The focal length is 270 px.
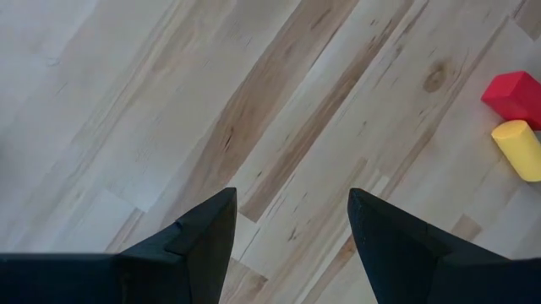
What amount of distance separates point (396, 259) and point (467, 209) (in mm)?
287

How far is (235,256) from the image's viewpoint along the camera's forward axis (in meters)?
0.265

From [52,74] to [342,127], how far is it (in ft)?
0.855

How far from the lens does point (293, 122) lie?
0.855 feet

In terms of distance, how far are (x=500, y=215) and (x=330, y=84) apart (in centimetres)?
24.4

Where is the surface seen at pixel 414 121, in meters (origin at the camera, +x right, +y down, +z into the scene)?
(0.145, -0.034, 0.278)

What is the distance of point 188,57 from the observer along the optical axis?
24.2cm

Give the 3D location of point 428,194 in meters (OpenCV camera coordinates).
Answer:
(0.166, 0.042, 0.288)

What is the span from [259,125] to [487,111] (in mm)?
244

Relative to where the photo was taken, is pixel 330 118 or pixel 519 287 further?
pixel 330 118

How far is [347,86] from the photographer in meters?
0.265

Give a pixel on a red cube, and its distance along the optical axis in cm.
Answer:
(514, 95), 25.8 cm

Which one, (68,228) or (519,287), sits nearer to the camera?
(519,287)

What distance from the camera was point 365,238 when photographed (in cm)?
9.1

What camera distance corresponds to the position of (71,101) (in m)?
0.233

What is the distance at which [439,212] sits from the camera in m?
0.292

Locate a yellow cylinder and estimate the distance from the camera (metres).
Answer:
(520,148), 0.271 metres

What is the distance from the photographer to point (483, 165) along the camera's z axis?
29.3cm

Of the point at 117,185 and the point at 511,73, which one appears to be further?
the point at 511,73
